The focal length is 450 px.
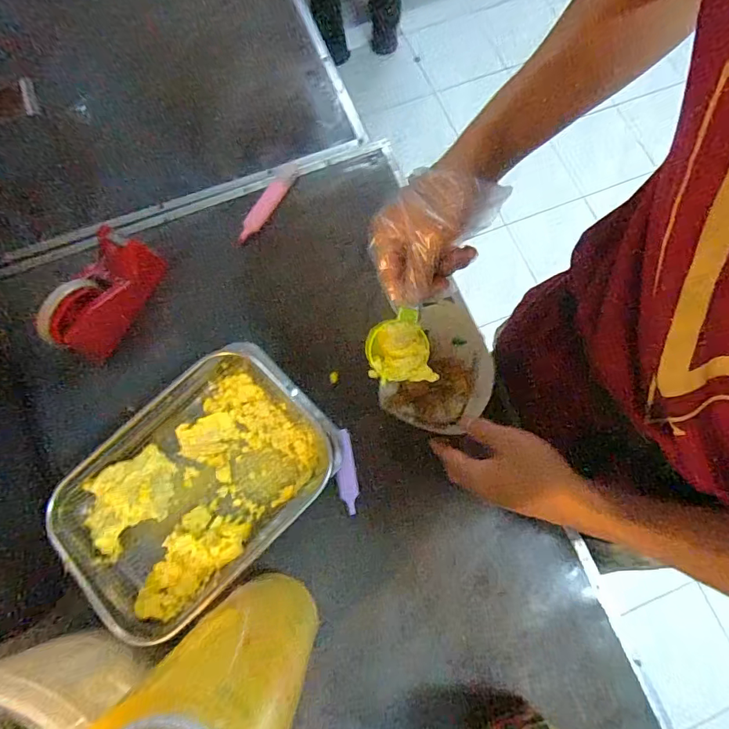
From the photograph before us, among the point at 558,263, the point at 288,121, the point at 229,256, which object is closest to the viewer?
the point at 229,256

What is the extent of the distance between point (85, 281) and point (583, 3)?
556mm

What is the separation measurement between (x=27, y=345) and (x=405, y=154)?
5.659ft

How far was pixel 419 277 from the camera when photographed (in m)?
0.38

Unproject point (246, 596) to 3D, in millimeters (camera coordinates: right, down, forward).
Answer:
(-119, 235, 458)

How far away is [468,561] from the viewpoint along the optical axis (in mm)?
546

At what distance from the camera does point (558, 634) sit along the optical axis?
0.53 meters

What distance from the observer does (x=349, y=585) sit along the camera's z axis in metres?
0.54

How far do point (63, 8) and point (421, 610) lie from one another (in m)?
1.13

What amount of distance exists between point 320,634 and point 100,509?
0.948ft

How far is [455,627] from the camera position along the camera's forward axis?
0.53 metres

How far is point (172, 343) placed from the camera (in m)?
0.59

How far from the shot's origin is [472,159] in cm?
34.8

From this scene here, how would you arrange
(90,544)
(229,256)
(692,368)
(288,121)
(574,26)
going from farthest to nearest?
(288,121)
(229,256)
(90,544)
(574,26)
(692,368)

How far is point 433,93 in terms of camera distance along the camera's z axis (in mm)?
1854

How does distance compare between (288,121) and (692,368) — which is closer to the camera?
(692,368)

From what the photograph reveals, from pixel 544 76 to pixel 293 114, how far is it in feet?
1.56

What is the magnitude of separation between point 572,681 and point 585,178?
158.7 centimetres

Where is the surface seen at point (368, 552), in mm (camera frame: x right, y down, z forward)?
(5, 227, 545)

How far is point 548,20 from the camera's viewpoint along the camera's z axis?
6.748ft

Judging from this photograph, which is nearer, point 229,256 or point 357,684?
point 357,684

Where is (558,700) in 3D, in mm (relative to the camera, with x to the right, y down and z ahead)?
(221, 383, 515)
